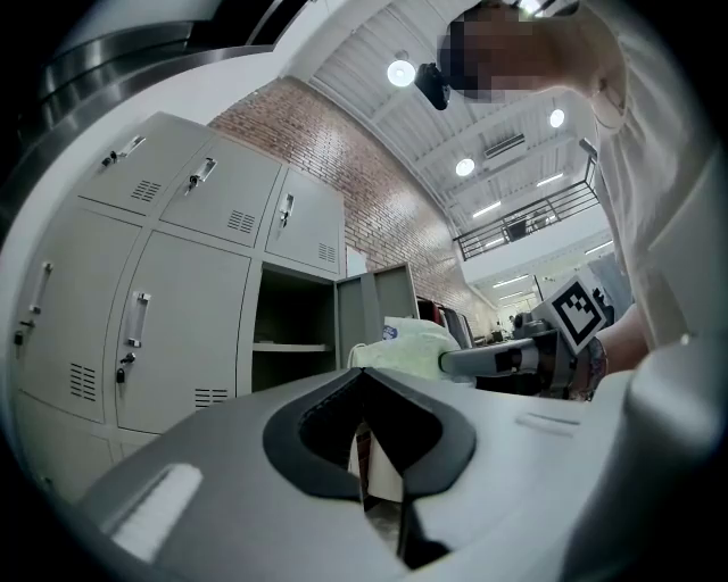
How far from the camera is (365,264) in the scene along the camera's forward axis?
141.4cm

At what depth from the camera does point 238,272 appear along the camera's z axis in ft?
1.191

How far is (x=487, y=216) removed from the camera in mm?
4642

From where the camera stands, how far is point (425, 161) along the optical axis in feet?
12.670

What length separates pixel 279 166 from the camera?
543 mm

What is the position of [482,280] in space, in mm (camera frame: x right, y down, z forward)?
(3035, -224, 3896)

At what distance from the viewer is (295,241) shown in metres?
0.512

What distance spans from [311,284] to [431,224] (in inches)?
148.08

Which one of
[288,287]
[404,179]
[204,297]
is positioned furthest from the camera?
[404,179]

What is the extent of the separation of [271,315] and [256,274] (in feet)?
1.231

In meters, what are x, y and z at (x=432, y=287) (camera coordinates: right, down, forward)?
(1.000, -0.028, 2.411)

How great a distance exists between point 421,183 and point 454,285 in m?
3.297

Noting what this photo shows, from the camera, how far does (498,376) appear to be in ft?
0.459

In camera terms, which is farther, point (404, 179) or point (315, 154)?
point (404, 179)

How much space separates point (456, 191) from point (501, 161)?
160.6 centimetres

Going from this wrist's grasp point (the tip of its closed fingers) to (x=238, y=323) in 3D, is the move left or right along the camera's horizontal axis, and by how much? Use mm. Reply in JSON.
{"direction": "left", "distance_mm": 291}

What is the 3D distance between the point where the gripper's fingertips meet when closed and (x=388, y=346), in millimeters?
94

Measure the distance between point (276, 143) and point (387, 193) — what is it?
1.606m

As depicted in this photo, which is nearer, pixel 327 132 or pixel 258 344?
pixel 258 344

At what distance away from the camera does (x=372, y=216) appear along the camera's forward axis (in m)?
1.763

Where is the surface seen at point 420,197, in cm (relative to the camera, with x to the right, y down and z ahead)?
(134.3, -221.2, 373.9)

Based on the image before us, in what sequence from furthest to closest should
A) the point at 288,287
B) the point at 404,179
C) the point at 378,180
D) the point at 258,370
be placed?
the point at 404,179
the point at 378,180
the point at 258,370
the point at 288,287

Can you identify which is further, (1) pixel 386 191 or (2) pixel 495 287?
(2) pixel 495 287

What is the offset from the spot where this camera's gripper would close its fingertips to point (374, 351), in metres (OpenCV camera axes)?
(0.004, 0.023, 0.089)

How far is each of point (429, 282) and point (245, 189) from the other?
2.349 m

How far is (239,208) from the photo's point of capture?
15.71 inches

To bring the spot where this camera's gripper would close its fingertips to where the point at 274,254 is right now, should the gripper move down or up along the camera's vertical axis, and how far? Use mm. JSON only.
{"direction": "up", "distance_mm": 152}
